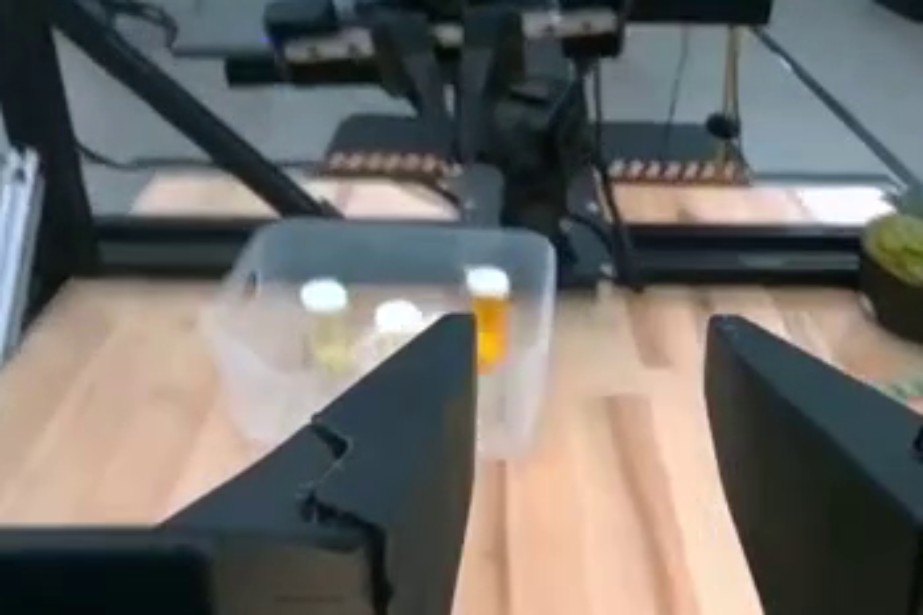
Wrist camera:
left or right the white cap at (325,291): left
left or right the small medicine bottle at (489,283): left
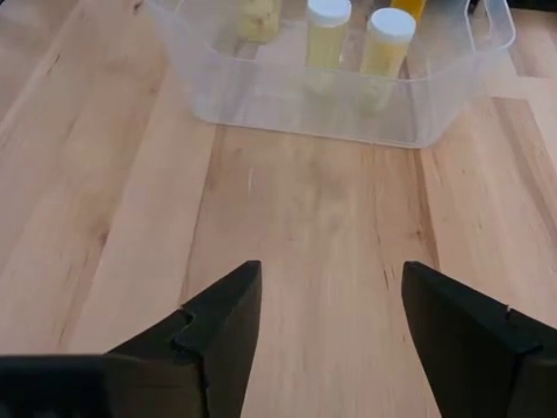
left or right the small medicine bottle at (258,22): left
left or right the white cap at (392,23): right
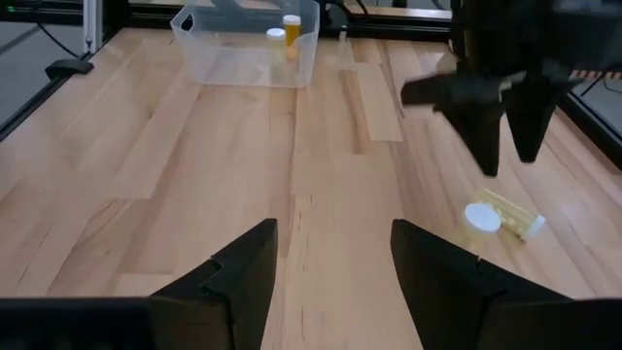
left or right the white cap at (480,217): right
left or right the bottle at (521,223): right
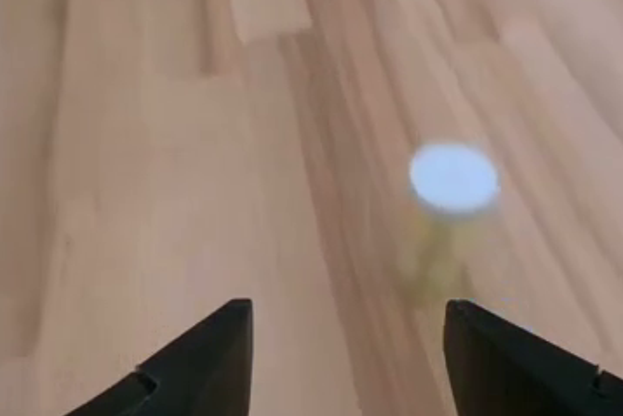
left or right the white cap: right
